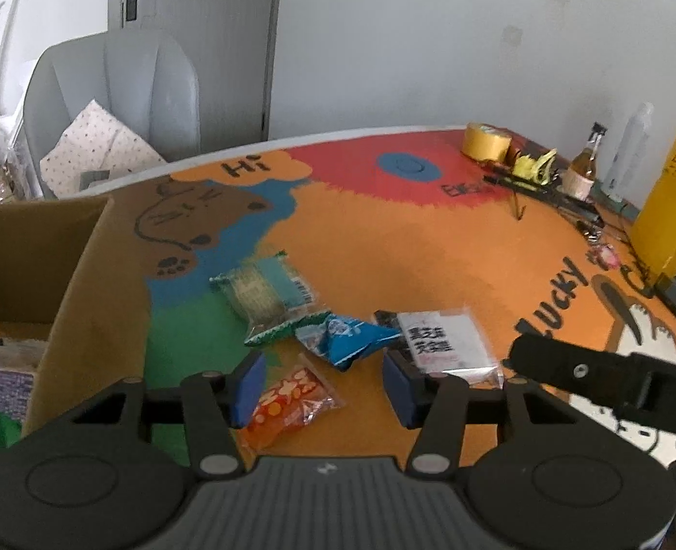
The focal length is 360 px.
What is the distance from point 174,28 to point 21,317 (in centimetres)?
172.9

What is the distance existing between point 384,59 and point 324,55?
0.369m

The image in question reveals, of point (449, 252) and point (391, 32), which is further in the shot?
point (391, 32)

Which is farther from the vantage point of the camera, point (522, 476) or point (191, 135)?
point (191, 135)

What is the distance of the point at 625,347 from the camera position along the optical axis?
0.887ft

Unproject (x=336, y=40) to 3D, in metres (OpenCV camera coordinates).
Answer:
(0.002, -0.980, 1.282)

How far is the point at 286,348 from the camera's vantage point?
0.228 m

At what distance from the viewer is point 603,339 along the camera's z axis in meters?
0.276

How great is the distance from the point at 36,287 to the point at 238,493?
0.216 m

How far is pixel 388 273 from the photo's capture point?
11.81 inches

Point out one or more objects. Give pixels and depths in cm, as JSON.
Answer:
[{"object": "orange packet", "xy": [290, 401], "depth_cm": 18.0}, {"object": "white label", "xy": [443, 344], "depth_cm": 21.3}, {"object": "small bottle", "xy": [586, 161], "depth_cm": 46.9}, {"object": "black stand", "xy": [546, 193], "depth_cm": 47.7}, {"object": "tape roll", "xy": [486, 140], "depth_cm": 52.8}, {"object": "blue packet", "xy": [346, 338], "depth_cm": 19.8}]

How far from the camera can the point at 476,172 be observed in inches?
20.04

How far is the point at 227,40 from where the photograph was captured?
4.913ft

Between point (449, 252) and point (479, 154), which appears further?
point (479, 154)

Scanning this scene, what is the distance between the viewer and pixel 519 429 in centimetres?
6.7

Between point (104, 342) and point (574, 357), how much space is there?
0.638ft

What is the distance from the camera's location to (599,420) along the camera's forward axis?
0.209 metres

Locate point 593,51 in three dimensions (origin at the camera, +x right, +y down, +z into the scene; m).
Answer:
(0.627, -0.538, 0.581)
